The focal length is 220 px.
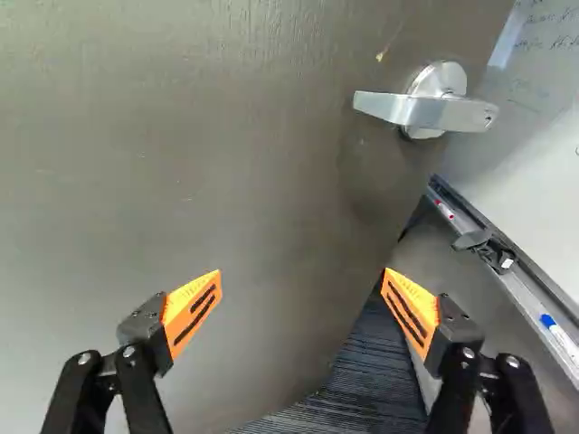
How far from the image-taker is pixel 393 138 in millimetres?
260

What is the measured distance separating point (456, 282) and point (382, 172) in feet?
3.05

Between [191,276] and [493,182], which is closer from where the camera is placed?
[191,276]

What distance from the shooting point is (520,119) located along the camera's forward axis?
60.3cm

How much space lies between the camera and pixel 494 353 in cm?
68.7

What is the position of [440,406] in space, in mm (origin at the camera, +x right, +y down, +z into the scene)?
(56, 71, 82)

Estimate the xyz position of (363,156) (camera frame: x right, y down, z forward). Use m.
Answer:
(0.078, -0.083, 0.257)

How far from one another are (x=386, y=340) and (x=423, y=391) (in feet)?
0.79

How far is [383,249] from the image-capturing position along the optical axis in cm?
40.1

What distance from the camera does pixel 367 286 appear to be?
0.47 meters

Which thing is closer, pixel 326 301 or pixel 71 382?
pixel 71 382

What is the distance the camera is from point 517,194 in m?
0.58

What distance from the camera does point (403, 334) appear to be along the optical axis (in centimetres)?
109.8

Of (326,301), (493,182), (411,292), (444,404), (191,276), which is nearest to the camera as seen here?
(444,404)

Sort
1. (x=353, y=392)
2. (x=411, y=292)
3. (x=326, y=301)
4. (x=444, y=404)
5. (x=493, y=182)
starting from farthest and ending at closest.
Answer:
(x=353, y=392) → (x=493, y=182) → (x=326, y=301) → (x=411, y=292) → (x=444, y=404)

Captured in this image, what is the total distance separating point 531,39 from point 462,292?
88.6cm

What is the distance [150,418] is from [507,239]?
0.81 metres

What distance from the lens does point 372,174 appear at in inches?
10.99

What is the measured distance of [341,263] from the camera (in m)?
0.37

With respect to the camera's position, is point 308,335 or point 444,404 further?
point 308,335

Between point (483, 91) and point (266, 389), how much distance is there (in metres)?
1.24

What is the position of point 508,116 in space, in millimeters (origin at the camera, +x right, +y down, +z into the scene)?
(656, -341, 649)

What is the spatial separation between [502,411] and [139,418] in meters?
0.15
